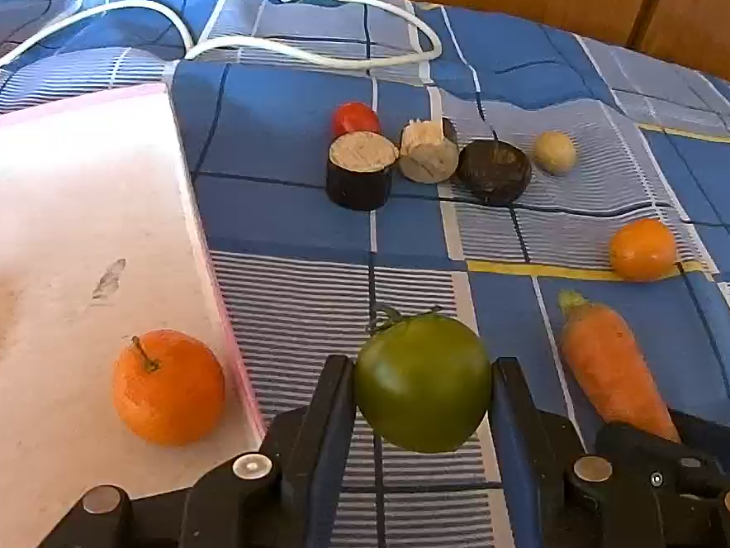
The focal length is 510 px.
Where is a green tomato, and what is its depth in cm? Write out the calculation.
Pixel: (421, 374)
Endpoints: (354, 379), (491, 384)
Apparent size = sqrt((491 - 354)^2 + (384 - 379)^2) = 137 px
Physical size: about 3.1 cm
Depth = focal length * physical size / apparent size = 510 * 3.1 / 137 = 11.5 cm
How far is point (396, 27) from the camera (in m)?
0.39
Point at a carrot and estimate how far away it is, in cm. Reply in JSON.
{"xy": [599, 348], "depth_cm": 19.2}
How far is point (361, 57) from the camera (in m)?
0.34
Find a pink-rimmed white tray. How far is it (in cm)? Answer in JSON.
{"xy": [17, 244], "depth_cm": 18.6}
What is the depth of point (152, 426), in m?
0.13
